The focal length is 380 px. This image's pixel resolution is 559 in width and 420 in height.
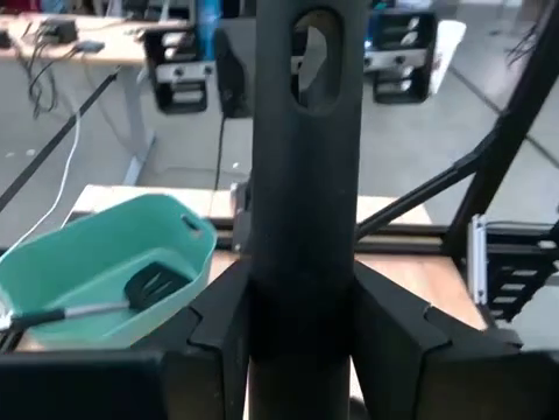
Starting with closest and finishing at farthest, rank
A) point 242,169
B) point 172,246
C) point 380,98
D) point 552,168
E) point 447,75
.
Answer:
point 380,98
point 172,246
point 242,169
point 552,168
point 447,75

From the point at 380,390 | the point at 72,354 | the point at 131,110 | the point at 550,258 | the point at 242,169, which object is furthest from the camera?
the point at 242,169

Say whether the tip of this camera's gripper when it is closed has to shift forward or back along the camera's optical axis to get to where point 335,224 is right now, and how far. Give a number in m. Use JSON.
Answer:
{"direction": "back", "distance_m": 0.027}

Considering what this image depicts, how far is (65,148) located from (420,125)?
2843 millimetres

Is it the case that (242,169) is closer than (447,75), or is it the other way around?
(242,169)

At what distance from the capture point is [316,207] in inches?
3.18

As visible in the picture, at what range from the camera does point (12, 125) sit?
2731mm

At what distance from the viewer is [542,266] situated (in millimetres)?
761

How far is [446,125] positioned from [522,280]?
2.91 metres

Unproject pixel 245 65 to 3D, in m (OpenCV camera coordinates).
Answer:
(-0.021, -0.085, 0.222)

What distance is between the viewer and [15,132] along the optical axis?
8.744ft

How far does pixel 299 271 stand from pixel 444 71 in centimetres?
441.1

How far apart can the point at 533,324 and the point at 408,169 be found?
1331 mm

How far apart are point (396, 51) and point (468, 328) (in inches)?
8.60

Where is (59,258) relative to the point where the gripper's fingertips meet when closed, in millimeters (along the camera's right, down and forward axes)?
(-339, 53, 446)

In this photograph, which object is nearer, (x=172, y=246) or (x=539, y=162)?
(x=172, y=246)

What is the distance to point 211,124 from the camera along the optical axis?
3006 mm

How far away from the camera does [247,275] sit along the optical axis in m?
0.09

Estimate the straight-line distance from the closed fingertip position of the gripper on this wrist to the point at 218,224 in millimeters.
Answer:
645

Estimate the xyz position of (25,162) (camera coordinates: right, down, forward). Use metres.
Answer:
(-1.670, -0.310, 2.387)

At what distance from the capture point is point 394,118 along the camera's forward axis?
3.40 m

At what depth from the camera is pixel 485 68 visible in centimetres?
458.2

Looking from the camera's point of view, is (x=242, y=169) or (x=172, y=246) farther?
(x=242, y=169)

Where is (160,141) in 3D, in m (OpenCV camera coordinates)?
(-0.879, -0.500, 2.736)

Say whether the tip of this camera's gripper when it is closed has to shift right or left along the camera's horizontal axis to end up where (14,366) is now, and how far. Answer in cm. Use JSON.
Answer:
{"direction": "left", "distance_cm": 3.0}

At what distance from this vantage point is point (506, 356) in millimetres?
43

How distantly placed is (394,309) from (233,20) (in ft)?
0.68
